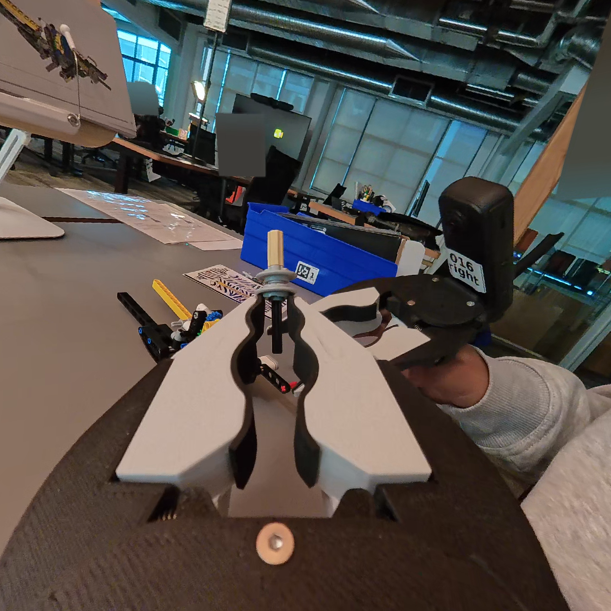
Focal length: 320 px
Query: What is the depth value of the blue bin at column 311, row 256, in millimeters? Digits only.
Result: 558
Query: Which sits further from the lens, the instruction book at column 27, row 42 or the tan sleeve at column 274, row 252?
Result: instruction book
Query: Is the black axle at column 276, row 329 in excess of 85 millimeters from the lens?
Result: yes
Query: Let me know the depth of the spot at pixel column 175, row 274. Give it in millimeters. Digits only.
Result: 426
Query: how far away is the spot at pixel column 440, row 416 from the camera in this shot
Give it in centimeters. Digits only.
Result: 7.8
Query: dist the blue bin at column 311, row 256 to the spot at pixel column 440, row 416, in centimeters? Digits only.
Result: 49.2
